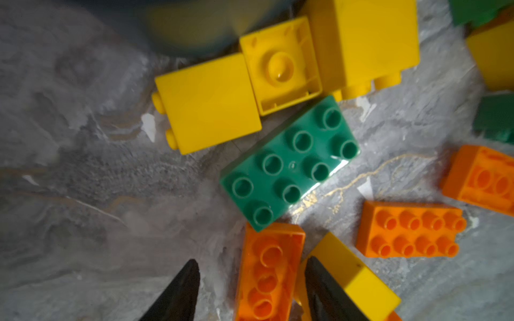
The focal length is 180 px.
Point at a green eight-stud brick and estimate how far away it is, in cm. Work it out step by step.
Position in the image: (289, 164)
Edge pixels: (236, 204), (345, 121)
Size in the image = sqrt((345 - 236)^2 + (204 - 121)^2) = 137 px
True size: about 6.2 cm
Depth = focal length * true size / size in the image = 180 * 6.2 / 137 = 8.1 cm
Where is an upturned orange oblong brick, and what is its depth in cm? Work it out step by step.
Position in the image: (268, 275)
Edge pixels: (240, 269), (296, 277)
Size in the image = sqrt((296 - 240)^2 + (277 - 269)^2) = 57 px
True size: about 3.2 cm
Depth = focal length * true size / size in the image = 180 * 3.2 / 57 = 10.1 cm
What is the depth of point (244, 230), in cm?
10.8
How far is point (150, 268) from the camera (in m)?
0.104
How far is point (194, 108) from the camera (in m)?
0.078
